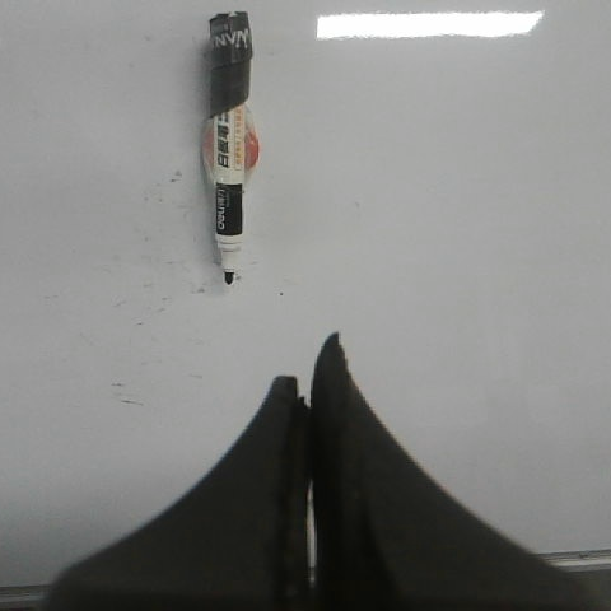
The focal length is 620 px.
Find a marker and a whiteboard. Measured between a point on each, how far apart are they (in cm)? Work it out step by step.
Marker: at (231, 140), depth: about 31.2 cm
Whiteboard: at (490, 209), depth: about 36.1 cm
Difference across the image: about 14.6 cm
Depth difference = 36.1 - 31.2 = 4.9 cm
Total distance = sqrt(difference across the image^2 + depth difference^2) = sqrt(14.6^2 + 4.9^2) = 15.4 cm
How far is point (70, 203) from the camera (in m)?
0.343
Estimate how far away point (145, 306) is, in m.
0.367
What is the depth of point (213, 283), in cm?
36.5
